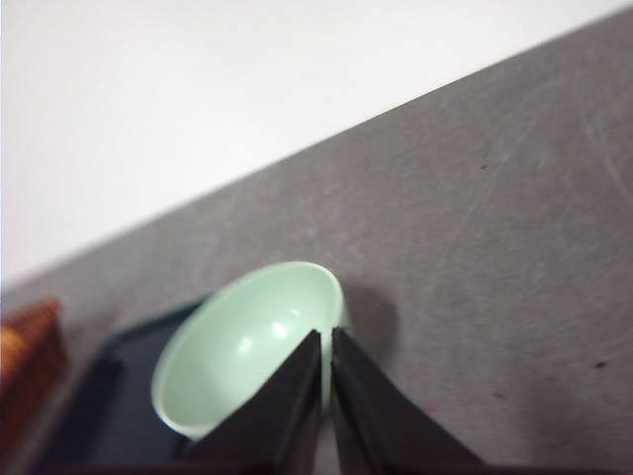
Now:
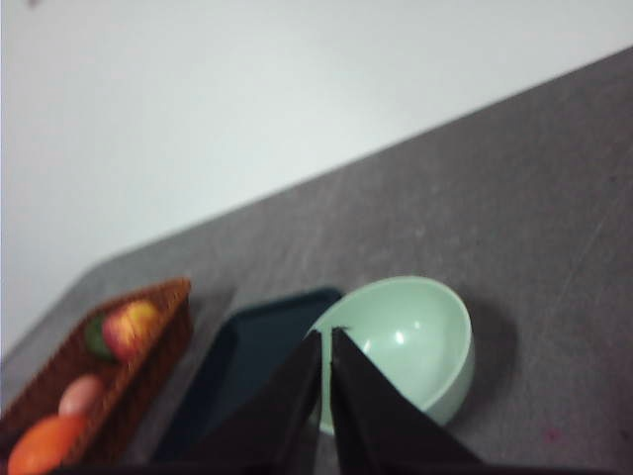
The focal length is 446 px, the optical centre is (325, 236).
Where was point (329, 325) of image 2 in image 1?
[206, 326]
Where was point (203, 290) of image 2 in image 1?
[84, 316]
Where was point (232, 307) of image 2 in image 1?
[115, 329]
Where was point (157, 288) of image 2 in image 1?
[22, 313]
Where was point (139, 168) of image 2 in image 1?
[15, 190]
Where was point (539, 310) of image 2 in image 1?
[418, 288]
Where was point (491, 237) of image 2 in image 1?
[376, 229]
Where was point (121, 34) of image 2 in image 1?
out of view
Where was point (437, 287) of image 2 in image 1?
[315, 269]
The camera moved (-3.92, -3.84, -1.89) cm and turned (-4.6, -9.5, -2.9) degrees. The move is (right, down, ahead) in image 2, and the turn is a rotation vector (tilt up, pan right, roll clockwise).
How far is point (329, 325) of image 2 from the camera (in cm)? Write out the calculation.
Same point in image 1: (206, 326)
Lens distortion: small
With the camera's turn undone = (206, 326) rotated by (4.6, 9.5, 2.9) degrees = (280, 283)
Shift in x = 280 - 329 = -49 px
Pixels from centre = 280 - 325 = -45 px
Depth = (focal length * move right - pixels from centre * move ahead) / shift = (446 * (-3.92) - (-45) * (-1.89)) / (-49) = (-1748.32 - 85.05) / (-49) = -1833.37 / (-49) = 37.4 cm
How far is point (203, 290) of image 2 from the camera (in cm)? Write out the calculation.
Same point in image 1: (84, 316)
Lens distortion: small
With the camera's turn undone = (84, 316) rotated by (4.6, 9.5, 2.9) degrees = (172, 266)
Shift in x = 172 - 203 = -31 px
Pixels from centre = 172 - 325 = -153 px
Depth = (focal length * move right - pixels from centre * move ahead) / shift = (446 * (-3.92) - (-153) * (-1.89)) / (-31) = (-1748.32 - 289.17) / (-31) = -2037.49 / (-31) = 65.7 cm
